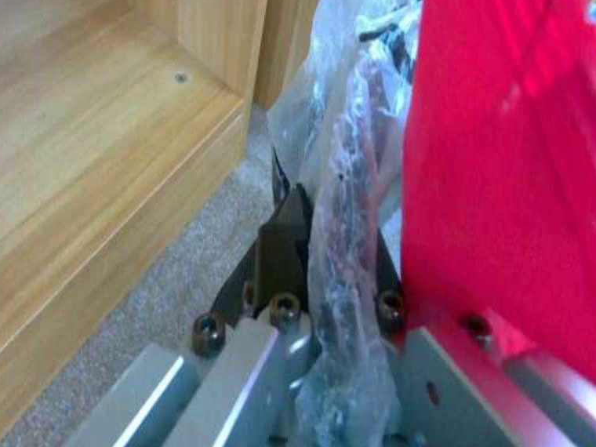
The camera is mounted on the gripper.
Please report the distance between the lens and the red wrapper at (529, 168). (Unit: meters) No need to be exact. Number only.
0.07
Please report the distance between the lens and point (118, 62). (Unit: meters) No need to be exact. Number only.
0.42
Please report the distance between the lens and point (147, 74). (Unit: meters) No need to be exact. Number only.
0.42
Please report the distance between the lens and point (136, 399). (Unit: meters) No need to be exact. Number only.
0.07
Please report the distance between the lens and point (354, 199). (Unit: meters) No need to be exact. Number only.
0.11
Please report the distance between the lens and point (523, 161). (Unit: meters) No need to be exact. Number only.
0.07
